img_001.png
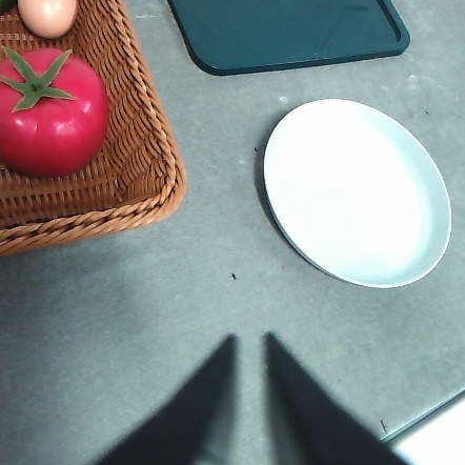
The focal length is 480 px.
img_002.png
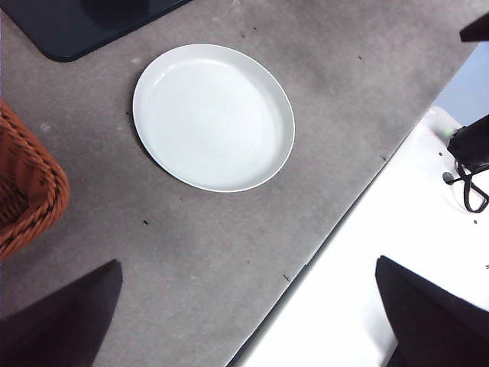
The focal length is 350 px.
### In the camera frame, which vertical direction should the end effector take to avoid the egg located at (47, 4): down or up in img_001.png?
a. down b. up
a.

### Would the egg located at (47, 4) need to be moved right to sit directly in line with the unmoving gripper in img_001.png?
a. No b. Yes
b.

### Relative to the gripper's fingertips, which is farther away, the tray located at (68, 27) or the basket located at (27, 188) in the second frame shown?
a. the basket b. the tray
b.

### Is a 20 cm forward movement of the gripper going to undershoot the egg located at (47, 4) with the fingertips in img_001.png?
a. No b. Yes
b.

